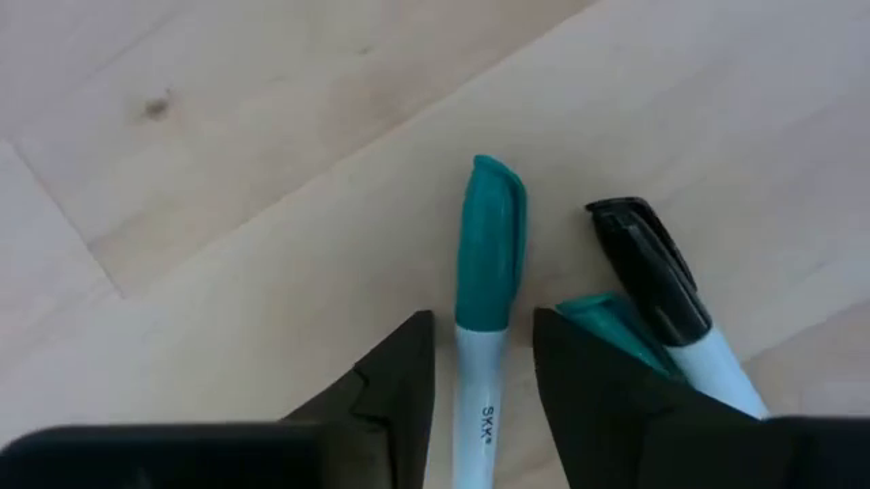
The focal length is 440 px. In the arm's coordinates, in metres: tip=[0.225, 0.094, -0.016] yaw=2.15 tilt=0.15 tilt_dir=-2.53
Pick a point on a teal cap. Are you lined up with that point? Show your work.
Teal cap: at (485, 272)
Going straight down, the gripper lands at: (479, 325)
Offset right in the image ≈ 0.001 m
Offset up in the image ≈ 0.016 m
Image right, in the arm's axes = (cos(yaw), sin(yaw)) = (cos(2.15), sin(2.15)) = (-0.547, 0.837)
Image up, in the arm's axes = (-sin(yaw), cos(yaw)) = (-0.837, -0.547)
Move = offset right × image right + offset up × image up = 0.001 × (-0.547, 0.837) + 0.016 × (-0.837, -0.547) = (-0.014, -0.008) m
Goal = tip + move = (0.225, 0.094) + (-0.014, -0.008) = (0.211, 0.086) m
Distance to move = √((-0.014)² + (-0.008)²) = 0.016 m
Lined up (within 0.02 m)? 0.016 < 0.02, so yes
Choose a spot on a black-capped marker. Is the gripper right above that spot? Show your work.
Black-capped marker: at (653, 288)
Going straight down, the gripper lands at: (479, 325)
Offset right in the image ≈ 0.037 m
Offset up in the image ≈ 0.013 m
Image right, in the arm's axes = (cos(yaw), sin(yaw)) = (cos(2.15), sin(2.15)) = (-0.547, 0.837)
Image up, in the arm's axes = (-sin(yaw), cos(yaw)) = (-0.837, -0.547)
Move = offset right × image right + offset up × image up = 0.037 × (-0.547, 0.837) + 0.013 × (-0.837, -0.547) = (-0.031, 0.024) m
Goal = tip + move = (0.225, 0.094) + (-0.031, 0.024) = (0.194, 0.118) m
Distance to move = √((-0.031)² + 0.024²) = 0.039 m
Lined up (within 0.02 m)? 0.039 ≥ 0.02, so no
